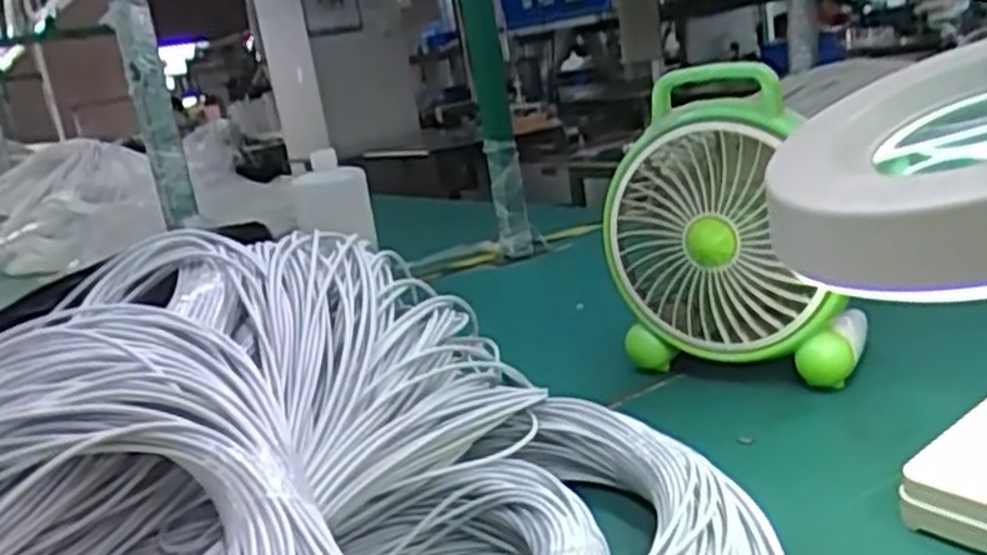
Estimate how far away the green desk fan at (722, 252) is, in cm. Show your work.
Opposite edges: (735, 60), (735, 362)
True size ≈ 25.3 cm
Size in the image = 362 − 60 = 302 px
Focal length ≈ 890 px
Distance from the camera = focal length × true size / size in the image = 890 × 25.3 / 302 = 74.6 cm
